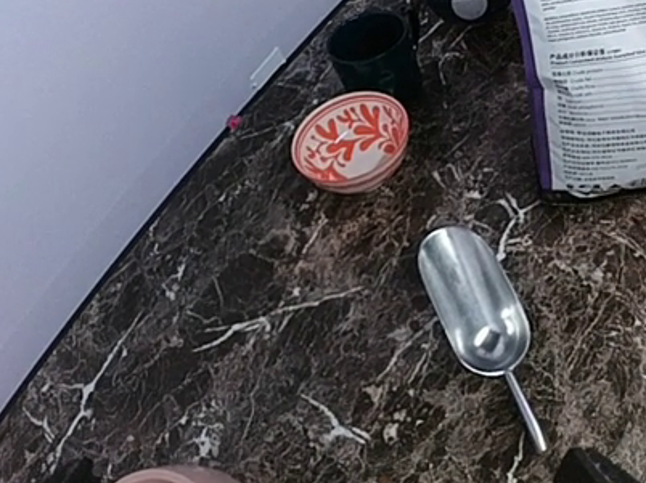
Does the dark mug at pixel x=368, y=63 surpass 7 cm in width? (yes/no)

Yes

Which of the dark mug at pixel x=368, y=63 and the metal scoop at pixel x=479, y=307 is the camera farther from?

The dark mug

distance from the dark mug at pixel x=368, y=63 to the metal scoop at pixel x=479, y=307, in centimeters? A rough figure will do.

27 cm

